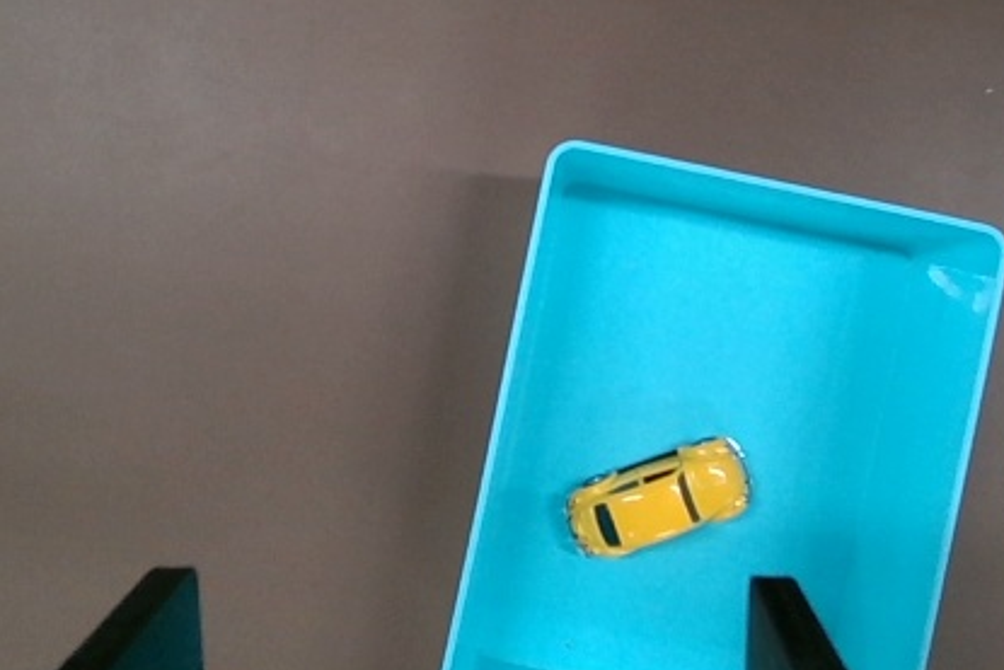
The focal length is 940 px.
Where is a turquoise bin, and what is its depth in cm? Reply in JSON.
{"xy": [797, 322], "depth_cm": 56.4}
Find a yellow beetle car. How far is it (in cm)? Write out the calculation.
Pixel: (637, 506)
Edges: (571, 529), (742, 469)
Apparent span = sqrt((742 - 571)^2 + (529 - 469)^2) = 181 px
True span ≈ 10.5 cm
Depth = focal length * true span / apparent span = 940 * 10.5 / 181 = 54.5 cm
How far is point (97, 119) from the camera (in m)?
0.572
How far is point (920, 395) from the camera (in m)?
0.525
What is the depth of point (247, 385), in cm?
56.8
